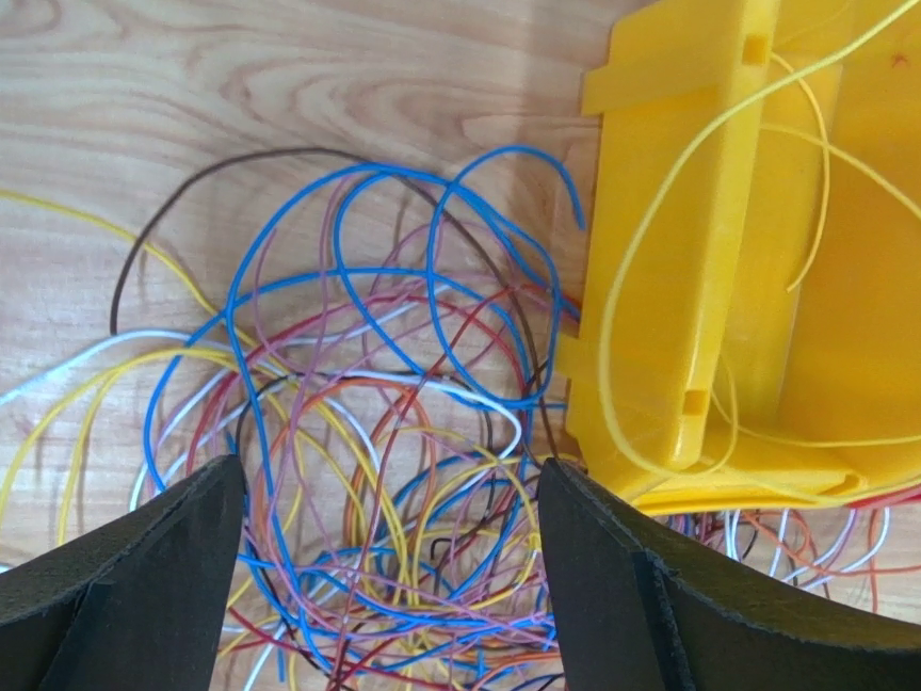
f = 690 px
How far does the TCP still need to travel forward to reach the level of the yellow bin at (823, 321)?
=> 4.4 inches
How far to the side of the end effector does the yellow bin at (823, 321) lie?
=> right: 6.5 inches
